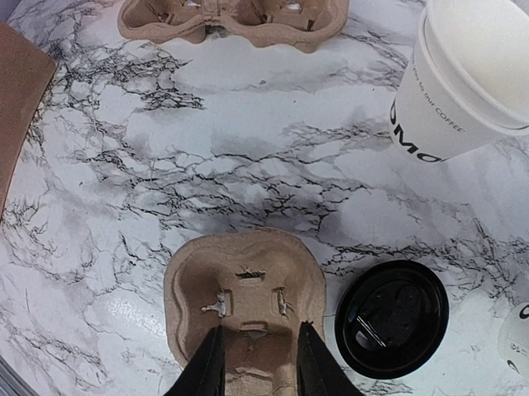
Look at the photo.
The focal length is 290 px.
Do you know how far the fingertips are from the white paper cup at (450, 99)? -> 133 millimetres
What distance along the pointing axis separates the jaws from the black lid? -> 66 millimetres
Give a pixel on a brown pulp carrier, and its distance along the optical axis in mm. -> (245, 301), 206 millimetres
